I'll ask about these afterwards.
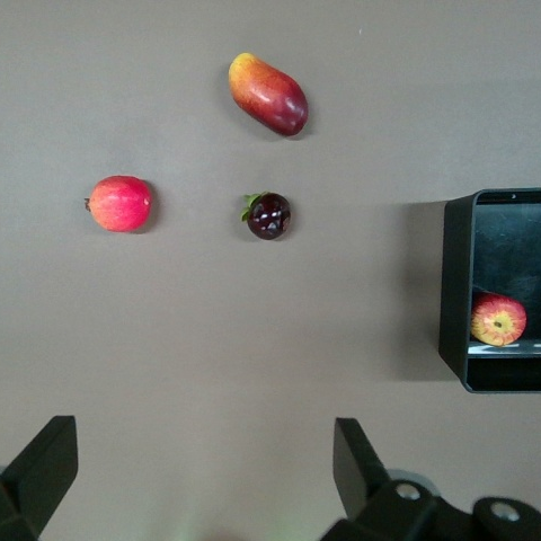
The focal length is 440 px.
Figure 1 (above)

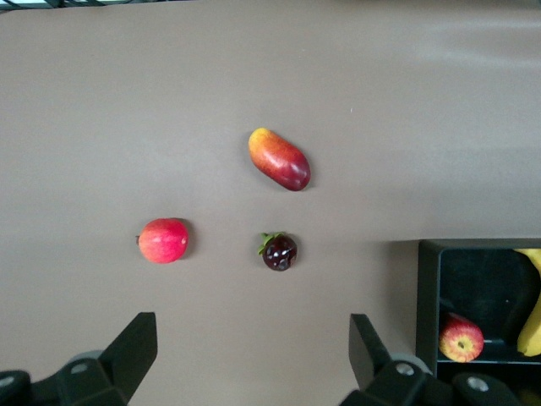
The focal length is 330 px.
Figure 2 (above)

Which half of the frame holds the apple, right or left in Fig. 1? right
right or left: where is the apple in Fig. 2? right
